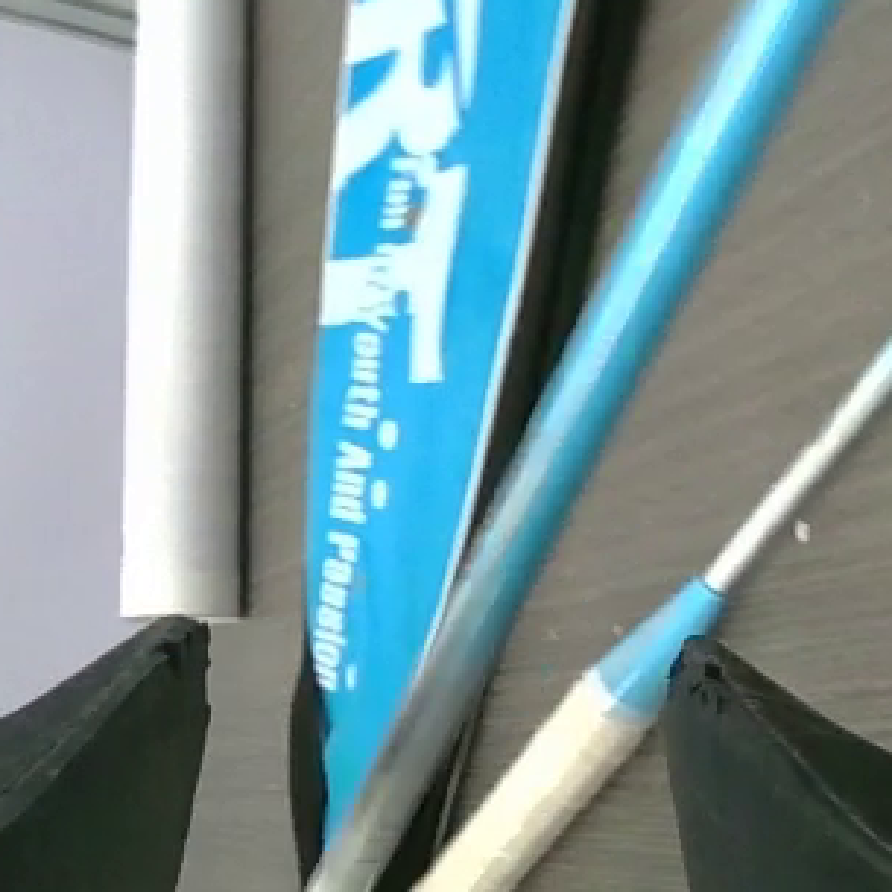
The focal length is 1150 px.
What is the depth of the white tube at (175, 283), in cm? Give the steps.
Actual size ~ 6.2 cm
Edge pixels: (129, 283), (240, 283)
Apparent size = 240 - 129 = 111 px
Distance from the camera = focal length * actual size / apparent size = 1150 * 6.2 / 111 = 64.2 cm
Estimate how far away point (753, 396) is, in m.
0.311
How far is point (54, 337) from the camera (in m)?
0.860
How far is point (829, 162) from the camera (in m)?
0.291
